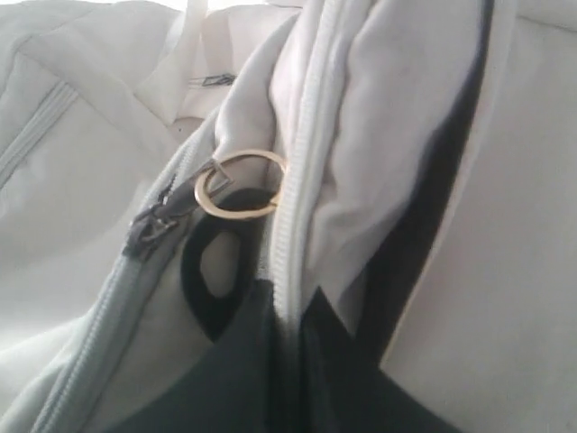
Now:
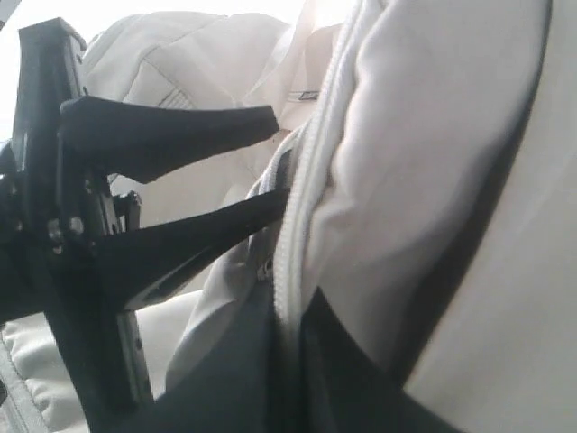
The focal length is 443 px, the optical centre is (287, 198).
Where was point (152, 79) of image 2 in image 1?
[32, 72]
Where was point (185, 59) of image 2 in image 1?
[67, 48]
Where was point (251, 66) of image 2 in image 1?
[145, 53]
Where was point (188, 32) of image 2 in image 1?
[69, 19]
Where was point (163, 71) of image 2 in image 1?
[43, 63]
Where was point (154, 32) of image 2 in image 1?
[29, 21]
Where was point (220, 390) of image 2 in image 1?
on the gripper
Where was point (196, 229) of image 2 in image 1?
moved
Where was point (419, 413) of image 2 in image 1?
on the gripper
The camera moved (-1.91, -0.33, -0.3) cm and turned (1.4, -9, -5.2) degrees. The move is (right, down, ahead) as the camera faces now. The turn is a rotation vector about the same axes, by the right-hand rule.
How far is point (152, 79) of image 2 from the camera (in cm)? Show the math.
In image 1: (32, 72)
Lens distortion: small
Without the rotation = (32, 72) rotated by (-1.4, 9, 5.2) degrees = (130, 74)
Shift in x = 130 - 152 = -22 px
Pixels from centre = 130 - 287 = -157 px
Depth = (focal length * move right - pixels from centre * move ahead) / shift = (443 * (-1.91) - (-157) * (-0.3)) / (-22) = (-846.13 - 47.1) / (-22) = -893.23 / (-22) = 40.6 cm
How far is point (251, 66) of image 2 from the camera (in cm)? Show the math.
In image 1: (145, 53)
Lens distortion: small
Without the rotation = (145, 53) rotated by (-1.4, 9, 5.2) degrees = (232, 61)
Shift in x = 232 - 251 = -19 px
Pixels from centre = 232 - 287 = -55 px
Depth = (focal length * move right - pixels from centre * move ahead) / shift = (443 * (-1.91) - (-55) * (-0.3)) / (-19) = (-846.13 - 16.5) / (-19) = -862.63 / (-19) = 45.4 cm
